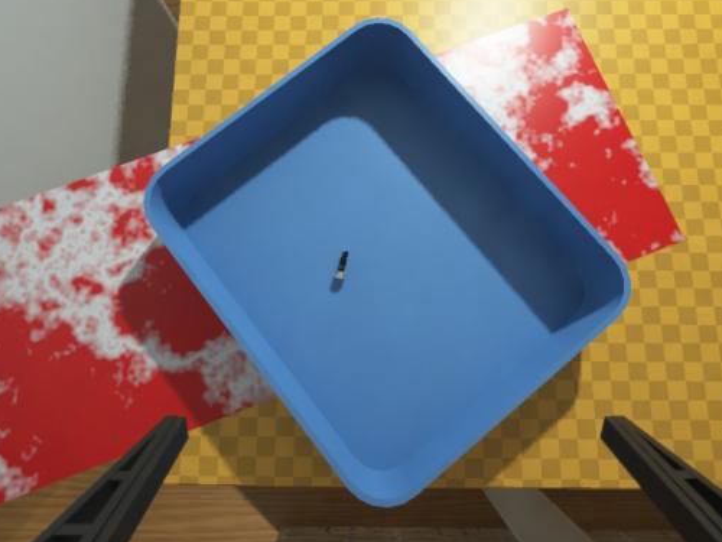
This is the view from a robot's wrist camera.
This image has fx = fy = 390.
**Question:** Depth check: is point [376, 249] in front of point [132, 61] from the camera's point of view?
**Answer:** yes

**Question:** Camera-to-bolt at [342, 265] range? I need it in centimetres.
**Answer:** around 32.5 cm

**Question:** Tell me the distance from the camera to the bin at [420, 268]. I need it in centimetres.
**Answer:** around 33.1 cm

